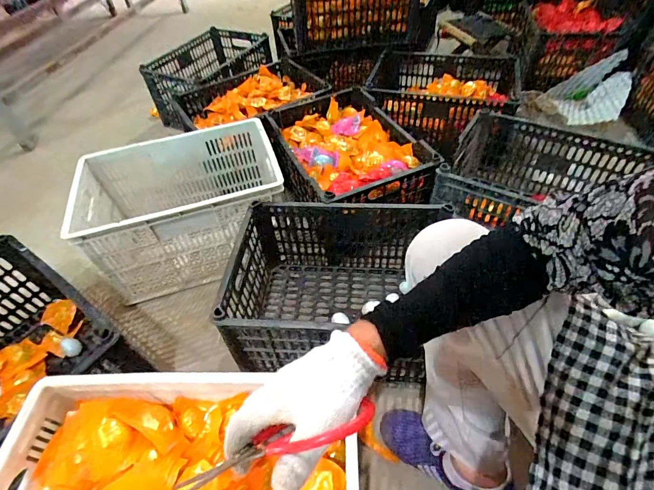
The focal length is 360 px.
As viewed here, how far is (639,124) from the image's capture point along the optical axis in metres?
1.14

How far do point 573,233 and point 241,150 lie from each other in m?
0.93

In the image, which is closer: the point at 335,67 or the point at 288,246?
the point at 288,246

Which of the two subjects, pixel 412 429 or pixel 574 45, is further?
pixel 574 45

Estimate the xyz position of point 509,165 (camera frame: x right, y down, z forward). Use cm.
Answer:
(54.0, -23.6, 106.9)

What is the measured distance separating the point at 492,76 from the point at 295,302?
1.10 meters

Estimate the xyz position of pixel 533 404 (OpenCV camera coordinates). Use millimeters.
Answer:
(218, 169, 381)

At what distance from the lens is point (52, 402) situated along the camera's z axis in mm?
542

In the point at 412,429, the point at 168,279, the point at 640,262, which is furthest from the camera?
the point at 168,279

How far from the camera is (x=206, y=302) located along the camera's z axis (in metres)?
0.90

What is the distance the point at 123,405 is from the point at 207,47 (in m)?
1.49

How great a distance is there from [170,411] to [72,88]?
80.77 inches

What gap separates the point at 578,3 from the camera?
1.27 metres

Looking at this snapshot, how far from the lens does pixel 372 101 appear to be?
1.09m

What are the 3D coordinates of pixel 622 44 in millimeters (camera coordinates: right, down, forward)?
(1002, -681, 1224)

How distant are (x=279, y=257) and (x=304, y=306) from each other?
151 millimetres

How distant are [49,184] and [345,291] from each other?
1149mm

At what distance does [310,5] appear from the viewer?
1257 millimetres

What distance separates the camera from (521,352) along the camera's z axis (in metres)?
0.39

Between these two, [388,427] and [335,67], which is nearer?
[388,427]

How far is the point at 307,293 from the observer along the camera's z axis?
897 mm

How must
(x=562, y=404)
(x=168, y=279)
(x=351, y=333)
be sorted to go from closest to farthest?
(x=351, y=333) → (x=562, y=404) → (x=168, y=279)

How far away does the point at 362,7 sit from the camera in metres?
1.28
